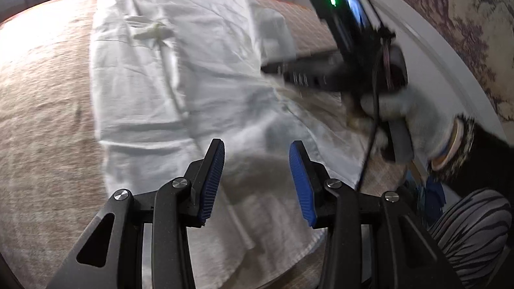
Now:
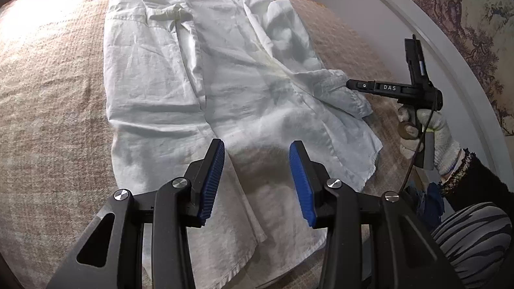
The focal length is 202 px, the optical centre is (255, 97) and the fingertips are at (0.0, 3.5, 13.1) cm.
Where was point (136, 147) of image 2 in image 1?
[125, 166]
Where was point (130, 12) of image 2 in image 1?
[113, 32]
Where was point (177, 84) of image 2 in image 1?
[160, 102]
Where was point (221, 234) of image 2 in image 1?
[209, 244]
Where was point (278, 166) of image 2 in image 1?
[263, 176]
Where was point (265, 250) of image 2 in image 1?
[255, 257]
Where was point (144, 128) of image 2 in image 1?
[131, 147]
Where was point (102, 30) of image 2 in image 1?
[88, 52]
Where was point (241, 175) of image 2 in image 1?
[226, 186]
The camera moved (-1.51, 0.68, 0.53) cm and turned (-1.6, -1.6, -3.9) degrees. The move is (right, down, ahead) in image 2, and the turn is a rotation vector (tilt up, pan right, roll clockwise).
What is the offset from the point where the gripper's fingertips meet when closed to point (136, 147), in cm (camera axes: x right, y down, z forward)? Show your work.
Match in image 1: (125, 166)
Lens distortion: too large to triangulate
Depth by eye: about 13.8 cm
Right of the camera: about -9.5 cm
Down from the camera: about 4.1 cm
Offset = (right, down, depth) - fingertips = (-9.5, 4.1, 13.8) - (0.0, 3.5, 13.1) = (-9.5, 0.6, 0.7) cm
Between the fingers? no
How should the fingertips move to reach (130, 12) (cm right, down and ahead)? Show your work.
Match in image 1: (113, 32)
Lens distortion: too large to triangulate
Depth by eye: about 22.7 cm
Right of the camera: about -17.7 cm
Down from the camera: about -12.0 cm
Offset = (right, down, depth) - fingertips = (-17.7, -12.0, 22.7) - (0.0, 3.5, 13.1) = (-17.7, -15.5, 9.6) cm
Between the fingers? no
